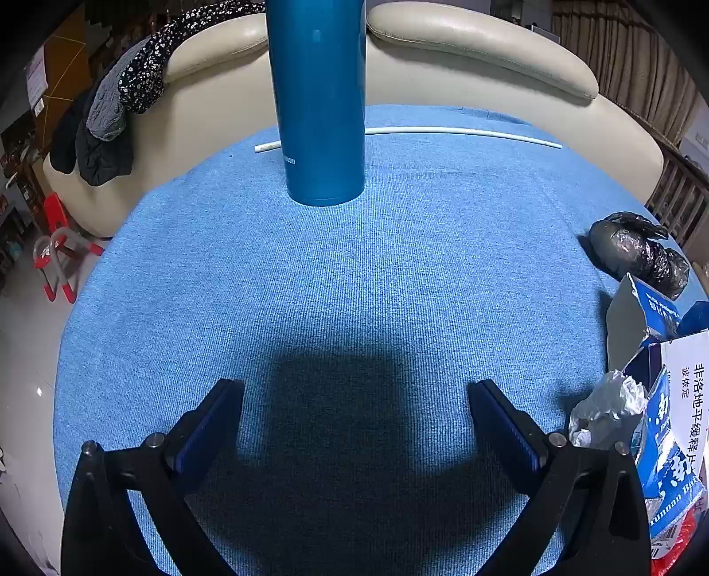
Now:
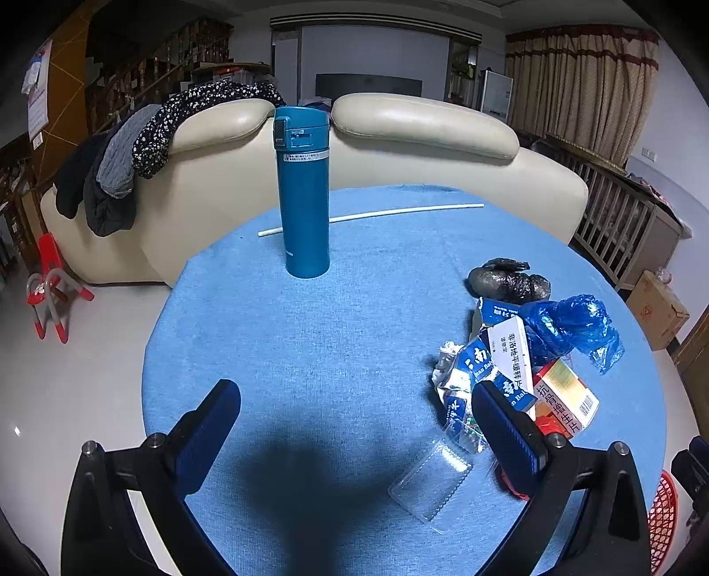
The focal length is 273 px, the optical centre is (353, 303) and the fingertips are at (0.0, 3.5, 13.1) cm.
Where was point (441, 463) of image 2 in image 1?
out of view
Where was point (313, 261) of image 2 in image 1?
[335, 180]
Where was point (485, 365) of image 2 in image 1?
[662, 426]
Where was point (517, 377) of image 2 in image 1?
[692, 449]
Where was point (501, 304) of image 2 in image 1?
[651, 291]
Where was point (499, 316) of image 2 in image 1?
[657, 315]
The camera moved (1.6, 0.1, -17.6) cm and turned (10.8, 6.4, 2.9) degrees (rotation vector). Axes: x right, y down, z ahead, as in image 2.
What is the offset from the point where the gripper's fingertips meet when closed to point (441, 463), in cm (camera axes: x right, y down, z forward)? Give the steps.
In image 1: out of view, so can't triangulate
Depth by eye ~ 20.1 cm
Right of the camera ~ 7.8 cm
Down from the camera ~ 14.1 cm
Offset = (right, down, depth) - fingertips = (7.8, 14.1, 20.1) - (0.0, 3.5, 13.1) = (7.8, 10.6, 7.0) cm
Is that point where the fingertips would close? no
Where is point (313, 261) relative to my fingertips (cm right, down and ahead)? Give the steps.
In image 1: (335, 180)
Lens distortion: too large to triangulate
Depth by eye ~ 36.6 cm
Right of the camera = (x - centre x) * depth / focal length = (313 - 353) * 36.6 / 273 = -5.4 cm
Down from the camera = (y - centre y) * depth / focal length = (261 - 303) * 36.6 / 273 = -5.6 cm
Offset = (right, down, depth) - fingertips = (-5.4, -5.6, 36.6) - (0.0, 3.5, 13.1) = (-5.4, -9.1, 23.5) cm
Is that point where the fingertips would close? no
